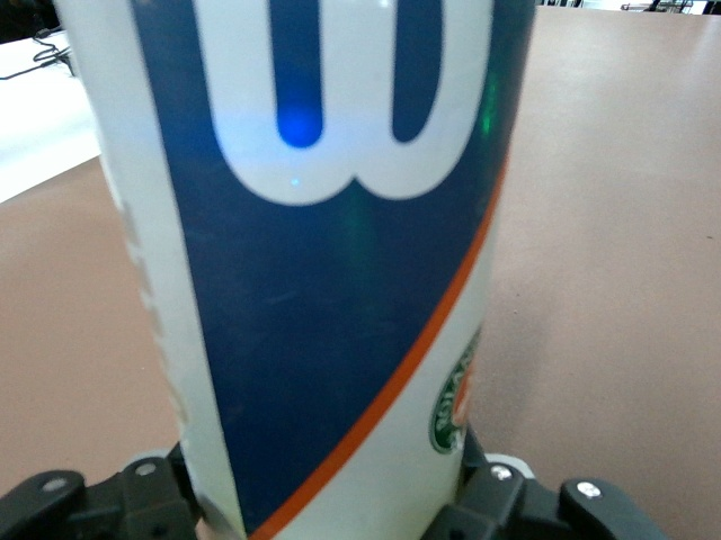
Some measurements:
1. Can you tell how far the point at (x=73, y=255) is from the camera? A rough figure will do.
33cm.
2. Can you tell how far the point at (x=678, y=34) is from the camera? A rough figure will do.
79cm.
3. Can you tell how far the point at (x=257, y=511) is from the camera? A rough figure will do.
9cm.
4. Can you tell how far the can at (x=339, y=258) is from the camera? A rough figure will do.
6cm.
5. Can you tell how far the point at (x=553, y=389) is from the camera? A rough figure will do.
23cm.
